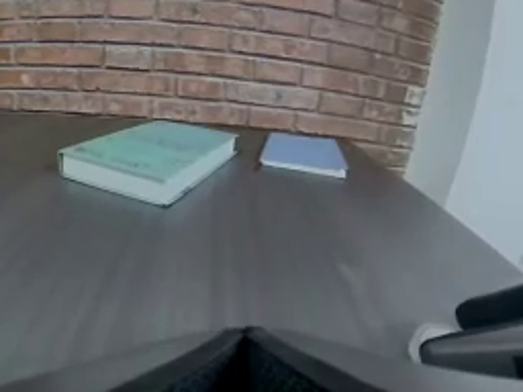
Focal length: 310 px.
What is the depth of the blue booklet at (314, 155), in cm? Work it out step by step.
True size ≈ 16.0 cm
Edge pixels: (261, 148), (346, 160)
Apparent size = √((346 − 261)² + (160 − 148)²) = 86 px
Depth = focal length × true size / apparent size = 310 × 16.0 / 86 = 57.7 cm
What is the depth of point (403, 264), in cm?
27.8
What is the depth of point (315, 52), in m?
0.702
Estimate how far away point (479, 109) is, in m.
0.581
